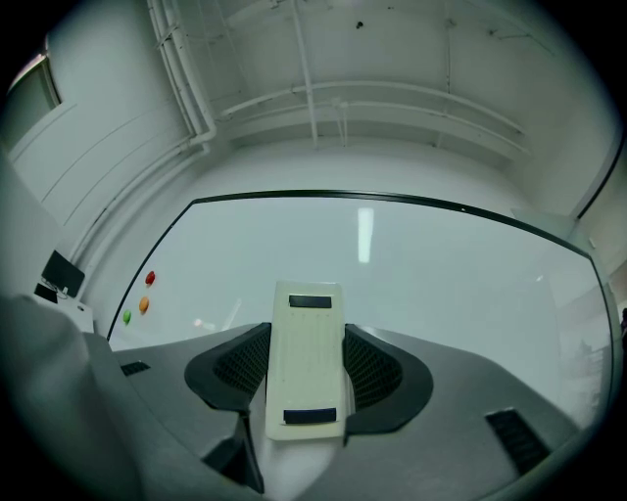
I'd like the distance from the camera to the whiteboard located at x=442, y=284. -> 11.9 cm
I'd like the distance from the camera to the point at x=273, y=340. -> 9.8 cm
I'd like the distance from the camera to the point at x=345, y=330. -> 10.1 cm
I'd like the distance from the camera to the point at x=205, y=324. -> 14.2 cm
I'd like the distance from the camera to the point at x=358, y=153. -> 111.7 cm
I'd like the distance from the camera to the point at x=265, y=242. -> 20.0 cm
